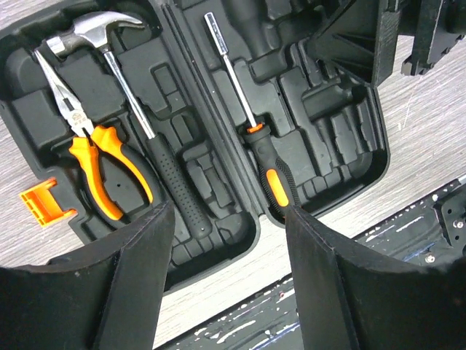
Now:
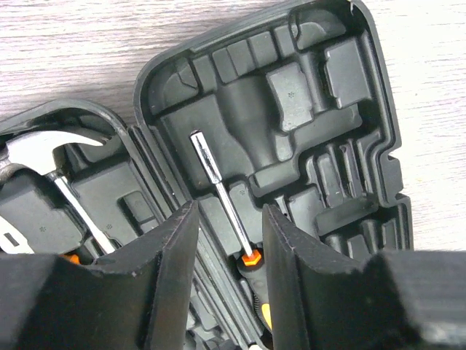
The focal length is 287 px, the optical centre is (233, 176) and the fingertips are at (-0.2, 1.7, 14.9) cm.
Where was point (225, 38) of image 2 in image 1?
out of view
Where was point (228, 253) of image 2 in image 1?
[236, 123]
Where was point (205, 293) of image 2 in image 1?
[220, 157]
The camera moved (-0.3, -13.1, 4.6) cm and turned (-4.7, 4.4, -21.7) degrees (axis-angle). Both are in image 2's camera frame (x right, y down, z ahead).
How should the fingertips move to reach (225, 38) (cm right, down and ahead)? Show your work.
Match in image 1: out of view, so can't triangulate
Estimated depth ~ 15.1 cm
Right of the camera = (x - centre x) * depth / focal length = (225 - 233) * 15.1 / 287 = -0.4 cm
Down from the camera = (y - centre y) * depth / focal length = (38 - 176) * 15.1 / 287 = -7.3 cm
From the fingertips = (right, down, depth) - fingertips = (-0.4, -7.3, 15.1) - (-0.2, 1.7, 14.9) = (-0.2, -9.0, 0.2) cm
Would the fingertips close on that exact spot? no
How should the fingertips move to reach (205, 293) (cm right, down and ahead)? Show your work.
Match in image 1: (220, 157)
Lens distortion: small
With the camera's turn undone = (220, 157) rotated by (4.7, -4.4, 21.7) degrees = (211, 126)
Shift in y = 126 - 293 = -167 px
Pixels from centre = 126 - 176 = -50 px
Depth = (focal length * move down - pixels from centre * move ahead) / shift = (287 * (-13.1) - (-50) * 4.6) / (-167) = (-3759.7 - (-230)) / (-167) = -3529.7 / (-167) = 21.1 cm
Right of the camera = (x - centre x) * depth / focal length = (205 - 233) * 21.1 / 287 = -2.1 cm
Down from the camera = (y - centre y) * depth / focal length = (293 - 176) * 21.1 / 287 = 8.6 cm
From the fingertips = (right, down, depth) - fingertips = (-2.1, 8.6, 21.1) - (-0.2, 1.7, 14.9) = (-1.9, 6.9, 6.2) cm
Would the fingertips close on that exact spot? no
